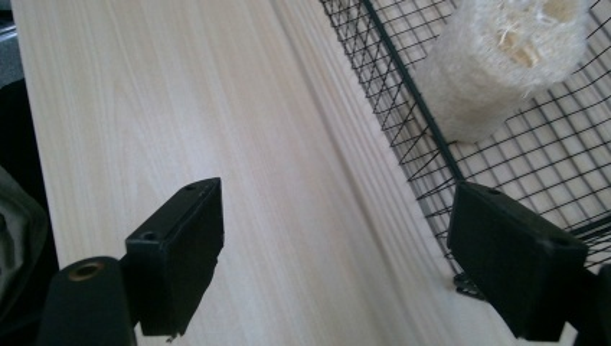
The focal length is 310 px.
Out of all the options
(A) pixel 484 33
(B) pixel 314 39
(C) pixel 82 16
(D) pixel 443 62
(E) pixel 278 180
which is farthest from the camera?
(C) pixel 82 16

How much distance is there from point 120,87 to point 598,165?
345mm

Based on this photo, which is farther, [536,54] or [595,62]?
[595,62]

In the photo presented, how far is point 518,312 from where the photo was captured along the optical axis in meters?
0.069

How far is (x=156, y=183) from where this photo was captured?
0.733 ft

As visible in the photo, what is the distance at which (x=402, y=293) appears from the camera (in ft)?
0.638

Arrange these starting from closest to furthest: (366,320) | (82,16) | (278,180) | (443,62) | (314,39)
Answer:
1. (443,62)
2. (366,320)
3. (278,180)
4. (314,39)
5. (82,16)

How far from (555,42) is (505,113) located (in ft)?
0.123

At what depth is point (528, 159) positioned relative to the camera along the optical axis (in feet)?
0.681

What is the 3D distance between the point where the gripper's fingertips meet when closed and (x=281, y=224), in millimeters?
105

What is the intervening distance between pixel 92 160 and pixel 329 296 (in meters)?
0.196

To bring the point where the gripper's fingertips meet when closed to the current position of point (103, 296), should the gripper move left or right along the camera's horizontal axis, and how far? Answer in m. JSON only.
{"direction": "left", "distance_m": 0.044}

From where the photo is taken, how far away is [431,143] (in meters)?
0.216

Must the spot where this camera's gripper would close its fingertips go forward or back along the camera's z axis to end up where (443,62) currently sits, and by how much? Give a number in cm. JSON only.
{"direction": "forward", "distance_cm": 5.2}

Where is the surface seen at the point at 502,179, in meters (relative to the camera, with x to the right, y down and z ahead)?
(0.130, 0.004, 0.206)

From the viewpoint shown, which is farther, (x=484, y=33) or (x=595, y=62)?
(x=595, y=62)

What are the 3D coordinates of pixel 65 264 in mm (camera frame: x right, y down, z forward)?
(-165, 63, 214)

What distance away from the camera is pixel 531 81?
141mm

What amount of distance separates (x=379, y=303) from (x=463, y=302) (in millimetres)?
51

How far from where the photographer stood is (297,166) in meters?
0.219

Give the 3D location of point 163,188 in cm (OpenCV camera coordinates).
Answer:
(-10.1, 1.1, 22.2)

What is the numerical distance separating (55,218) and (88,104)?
8.9 cm

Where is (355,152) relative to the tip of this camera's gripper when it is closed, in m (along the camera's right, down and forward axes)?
(0.026, -0.021, 0.106)

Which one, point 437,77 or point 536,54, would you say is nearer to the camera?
point 536,54

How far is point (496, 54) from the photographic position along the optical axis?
0.461ft

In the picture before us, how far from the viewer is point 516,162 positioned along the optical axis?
208mm

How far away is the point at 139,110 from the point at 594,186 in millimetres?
320
